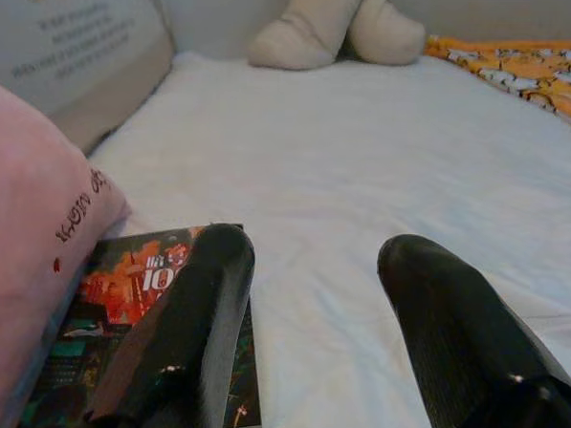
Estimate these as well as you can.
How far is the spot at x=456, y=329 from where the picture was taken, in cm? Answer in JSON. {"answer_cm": 6.6}
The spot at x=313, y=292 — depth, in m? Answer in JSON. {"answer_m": 0.333}
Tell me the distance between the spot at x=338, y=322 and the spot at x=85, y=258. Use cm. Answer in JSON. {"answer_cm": 22.4}
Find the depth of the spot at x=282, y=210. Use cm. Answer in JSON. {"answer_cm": 44.5}
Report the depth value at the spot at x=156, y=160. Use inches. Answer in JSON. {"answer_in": 22.0}
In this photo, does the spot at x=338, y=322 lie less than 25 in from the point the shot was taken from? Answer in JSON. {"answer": true}
